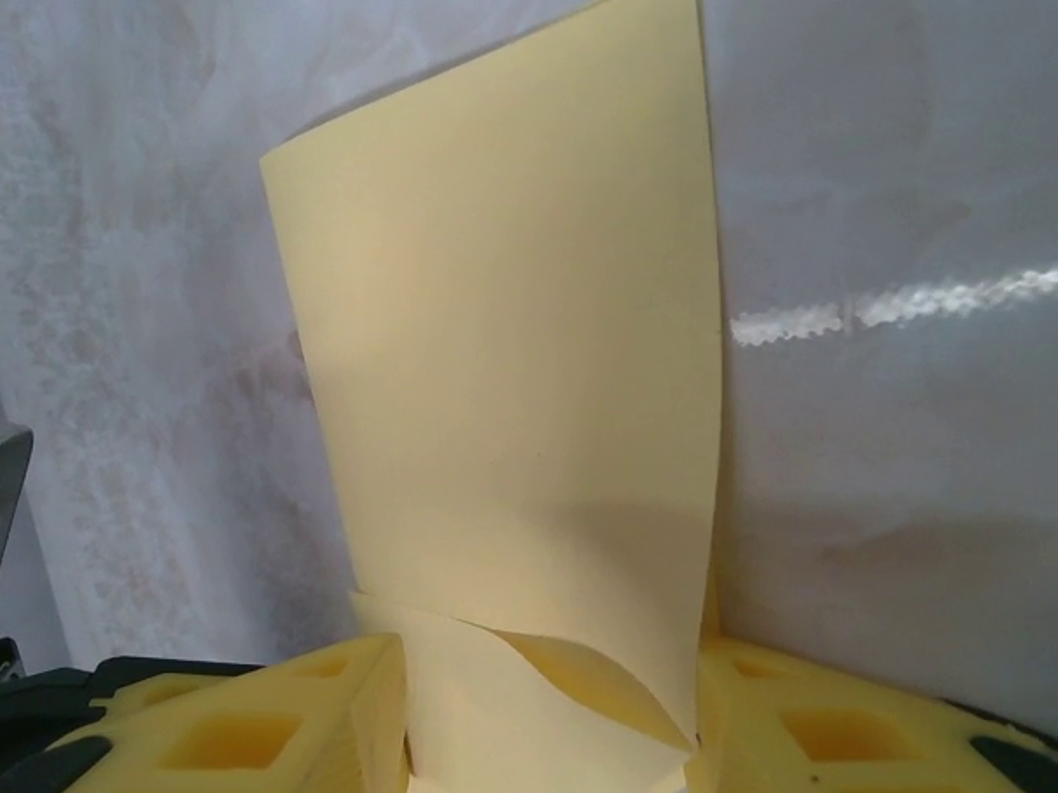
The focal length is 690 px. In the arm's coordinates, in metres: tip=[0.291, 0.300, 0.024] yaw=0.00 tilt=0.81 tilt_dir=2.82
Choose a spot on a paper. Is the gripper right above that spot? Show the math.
Paper: pixel (496, 233)
Spot straight below the gripper: (609, 625)
Error right in the image ≈ -0.021 m
Error up in the image ≈ 0.057 m
Image right, in the arm's axes = (cos(yaw), sin(yaw)) = (cos(0.00), sin(0.00)) = (1.000, 0.000)
Image up, in the arm's axes = (-sin(yaw), cos(yaw)) = (0.000, 1.000)
Move = error right × image right + error up × image up = -0.021 × (1.000, 0.000) + 0.057 × (0.000, 1.000) = (-0.021, 0.057) m
Target = tip + move = (0.291, 0.300) + (-0.021, 0.057) = (0.270, 0.357) m
Distance to move = √((-0.021)² + 0.057²) = 0.061 m
Lined up (within 0.02 m)? 0.061 ≥ 0.02, so no
